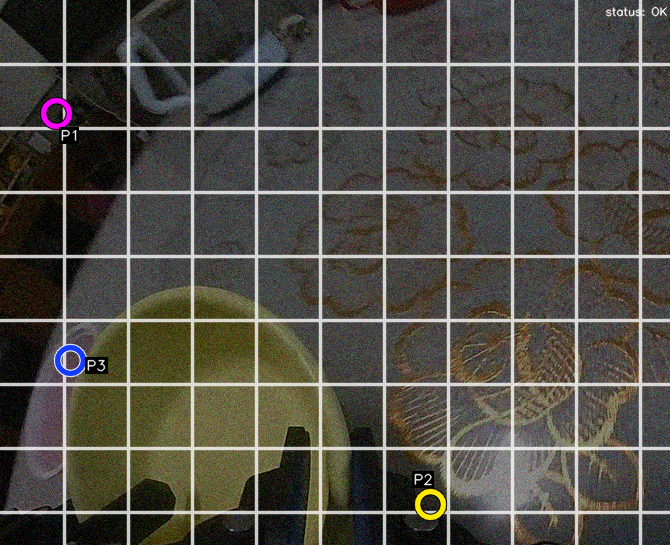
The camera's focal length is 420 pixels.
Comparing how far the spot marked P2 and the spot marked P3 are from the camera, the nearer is the spot marked P2.
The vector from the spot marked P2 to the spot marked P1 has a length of 2865 mm.
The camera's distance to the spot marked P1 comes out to 2073 mm.
